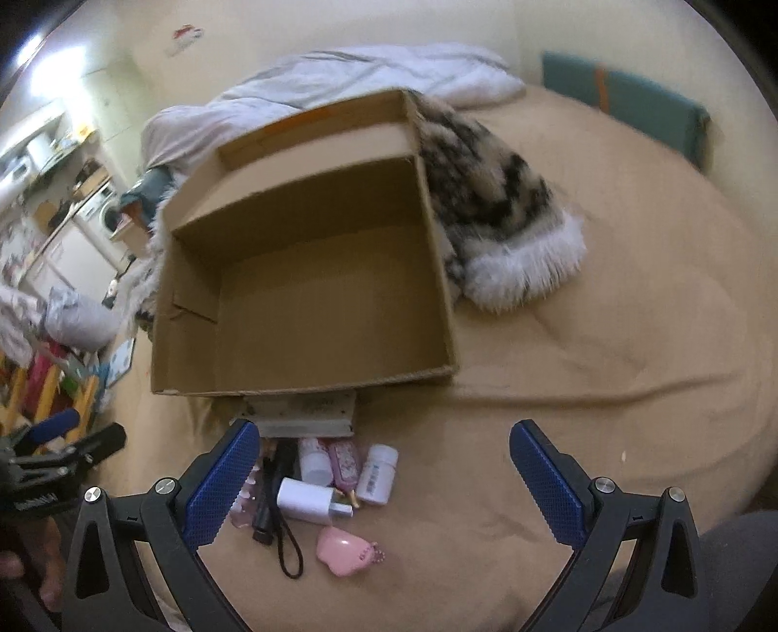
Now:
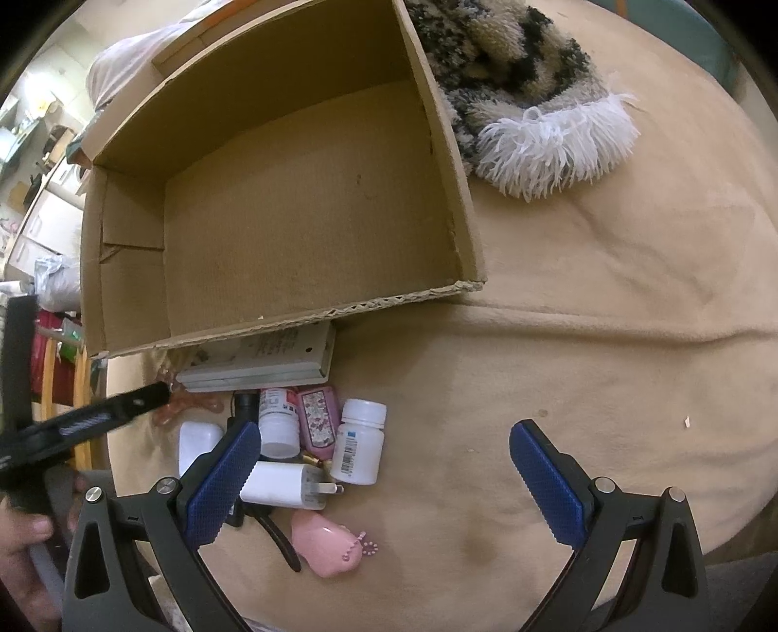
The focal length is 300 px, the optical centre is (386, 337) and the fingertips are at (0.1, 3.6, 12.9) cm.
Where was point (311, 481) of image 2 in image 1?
[338, 502]
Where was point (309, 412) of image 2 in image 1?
[340, 457]
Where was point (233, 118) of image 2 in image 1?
[289, 232]
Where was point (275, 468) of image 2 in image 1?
[307, 487]
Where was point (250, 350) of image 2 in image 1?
[295, 410]
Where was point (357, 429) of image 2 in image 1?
[379, 464]
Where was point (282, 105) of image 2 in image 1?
[326, 229]
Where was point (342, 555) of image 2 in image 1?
[358, 556]
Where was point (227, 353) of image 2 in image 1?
[275, 410]
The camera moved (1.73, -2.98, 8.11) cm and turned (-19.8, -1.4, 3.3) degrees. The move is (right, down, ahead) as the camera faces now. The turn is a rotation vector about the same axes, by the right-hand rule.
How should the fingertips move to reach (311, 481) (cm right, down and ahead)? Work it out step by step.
Match in image 1: (338, 502)
Lens distortion: too large to triangulate
Estimated depth ≈ 15.4 cm
Right of the camera ≈ -4.3 cm
Down from the camera ≈ 8.3 cm
From the fingertips = (right, down, depth) - fingertips = (-4.3, 8.3, 15.4) - (0.1, 3.6, 12.9) = (-4.4, 4.7, 2.5) cm
Between the fingers? no
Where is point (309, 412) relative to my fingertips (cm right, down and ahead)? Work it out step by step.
Match in image 1: (340, 457)
Lens distortion: too large to triangulate
Estimated depth ≈ 17.5 cm
Right of the camera ≈ -4.7 cm
Down from the camera ≈ 4.6 cm
From the fingertips = (right, down, depth) - fingertips = (-4.7, 4.6, 17.5) - (0.1, 3.6, 12.9) = (-4.8, 1.0, 4.6) cm
Between the fingers? no
